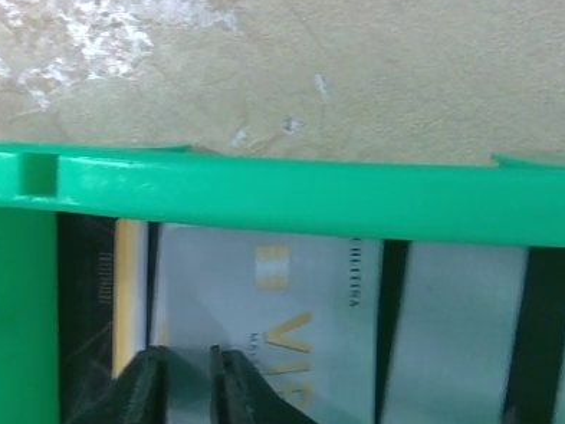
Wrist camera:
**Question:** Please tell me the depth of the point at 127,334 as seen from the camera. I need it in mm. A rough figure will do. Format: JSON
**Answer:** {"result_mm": 139}

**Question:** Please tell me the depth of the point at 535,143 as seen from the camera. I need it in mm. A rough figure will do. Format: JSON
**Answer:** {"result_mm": 164}

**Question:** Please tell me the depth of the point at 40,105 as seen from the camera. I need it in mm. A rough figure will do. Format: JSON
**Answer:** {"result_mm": 173}

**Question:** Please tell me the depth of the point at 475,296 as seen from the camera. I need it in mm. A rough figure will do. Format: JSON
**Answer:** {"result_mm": 135}

